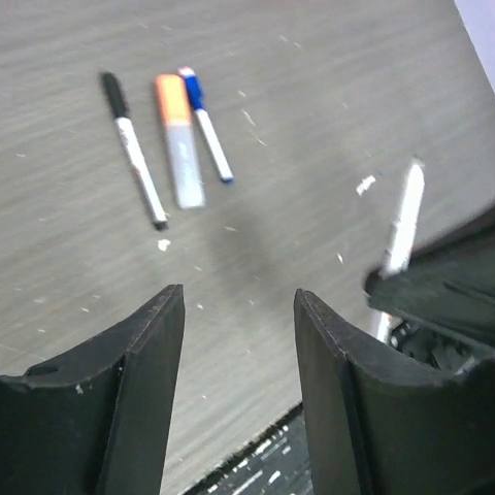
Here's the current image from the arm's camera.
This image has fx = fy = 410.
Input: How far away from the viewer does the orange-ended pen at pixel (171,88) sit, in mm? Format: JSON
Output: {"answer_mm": 352}
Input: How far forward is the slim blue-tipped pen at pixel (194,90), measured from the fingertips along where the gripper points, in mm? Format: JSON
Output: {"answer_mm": 261}
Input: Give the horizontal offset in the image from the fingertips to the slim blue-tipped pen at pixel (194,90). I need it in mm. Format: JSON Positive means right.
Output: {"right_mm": -44}
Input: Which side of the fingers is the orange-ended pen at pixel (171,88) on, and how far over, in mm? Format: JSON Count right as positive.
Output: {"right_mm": -62}
